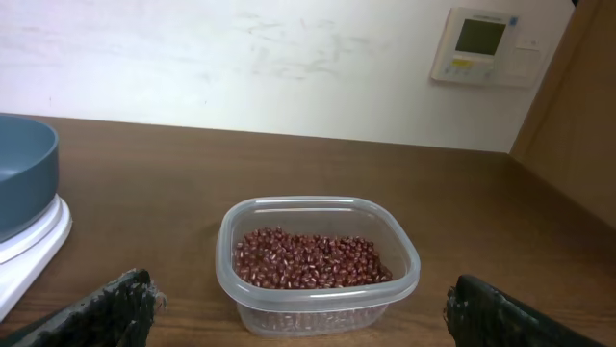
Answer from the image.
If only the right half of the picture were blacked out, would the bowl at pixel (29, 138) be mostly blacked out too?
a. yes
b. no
b
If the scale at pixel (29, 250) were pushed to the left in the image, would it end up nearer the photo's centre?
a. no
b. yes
a
